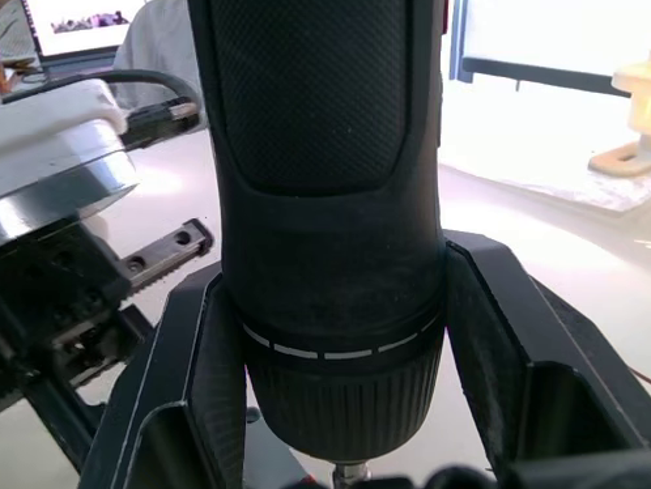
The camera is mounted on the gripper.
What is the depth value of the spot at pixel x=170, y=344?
6.9 cm
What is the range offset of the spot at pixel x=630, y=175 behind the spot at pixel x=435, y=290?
34.5 cm
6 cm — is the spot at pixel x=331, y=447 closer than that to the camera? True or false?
False
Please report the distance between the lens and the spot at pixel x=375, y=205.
7.1 cm
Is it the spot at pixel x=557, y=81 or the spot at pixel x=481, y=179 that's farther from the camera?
The spot at pixel x=557, y=81
